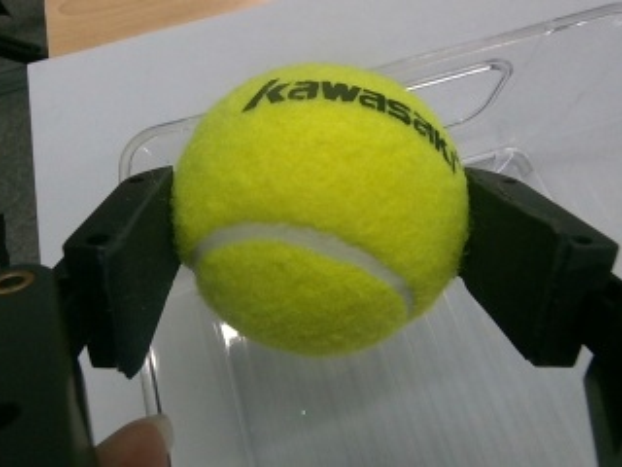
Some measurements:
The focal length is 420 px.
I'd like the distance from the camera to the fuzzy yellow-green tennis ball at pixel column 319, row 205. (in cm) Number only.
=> 8.1
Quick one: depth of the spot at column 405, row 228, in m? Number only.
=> 0.086
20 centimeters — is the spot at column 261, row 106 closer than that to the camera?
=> yes
